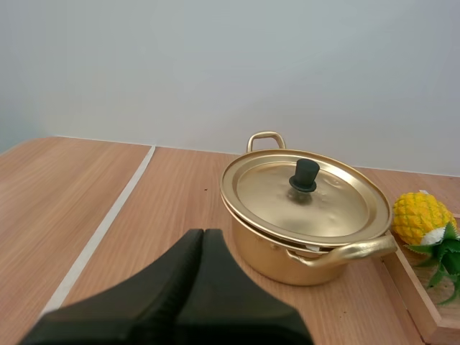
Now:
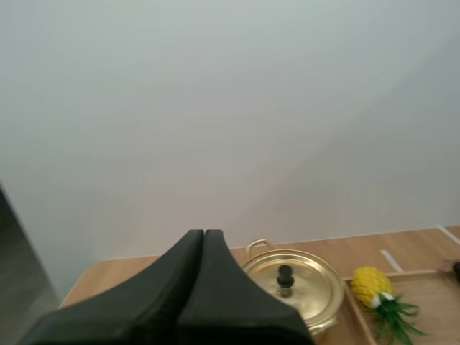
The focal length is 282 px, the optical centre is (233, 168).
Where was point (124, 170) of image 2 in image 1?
out of view
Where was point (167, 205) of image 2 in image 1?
[149, 68]
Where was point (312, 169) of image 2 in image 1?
[362, 58]
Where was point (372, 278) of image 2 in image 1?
[430, 207]
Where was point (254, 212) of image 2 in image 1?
[267, 105]
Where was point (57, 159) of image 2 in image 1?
out of view
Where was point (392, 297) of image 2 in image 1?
[457, 236]
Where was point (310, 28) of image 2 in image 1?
out of view
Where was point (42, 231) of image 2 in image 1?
out of view
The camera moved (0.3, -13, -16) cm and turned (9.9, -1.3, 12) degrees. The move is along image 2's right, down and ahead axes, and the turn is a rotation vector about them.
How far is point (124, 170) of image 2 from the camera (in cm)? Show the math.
In image 1: out of view, so can't triangulate
Estimated depth ≈ 57.3 cm
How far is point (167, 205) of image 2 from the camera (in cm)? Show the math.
In image 1: (149, 68)
Lens distortion: small
Without the rotation = (149, 68) rotated by (-9.9, 1.3, -12) degrees = (146, 138)
Disparity in y = 138 − 205 = -67 px
Pixels from centre = 138 − 168 = -30 px
Depth = (focal length × move down − pixels from centre × move ahead) / disparity = (282 × (-13) − (-30) × (-16)) / (-67) = (-3666 − 480) / (-67) = -4146 / (-67) = 61.9 cm
